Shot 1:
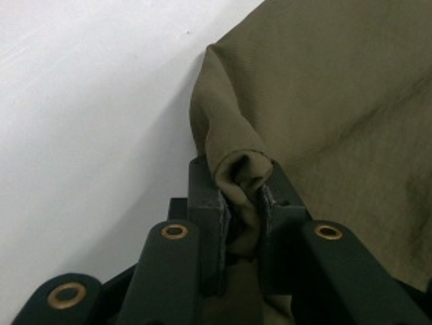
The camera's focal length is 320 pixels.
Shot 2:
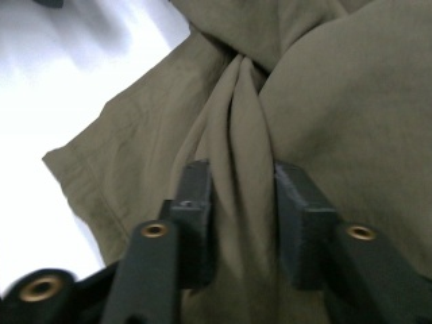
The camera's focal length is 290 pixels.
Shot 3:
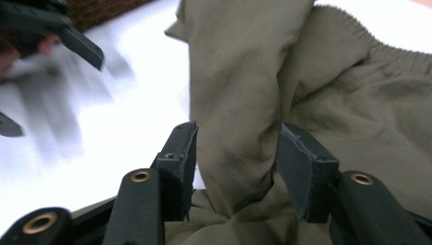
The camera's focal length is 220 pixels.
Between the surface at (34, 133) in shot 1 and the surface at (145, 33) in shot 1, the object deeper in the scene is the surface at (145, 33) in shot 1.
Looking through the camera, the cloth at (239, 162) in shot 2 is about 10.9 centimetres away.
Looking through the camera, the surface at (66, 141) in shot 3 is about 20.9 centimetres away.
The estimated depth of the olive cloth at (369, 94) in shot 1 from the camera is 13.1 centimetres.
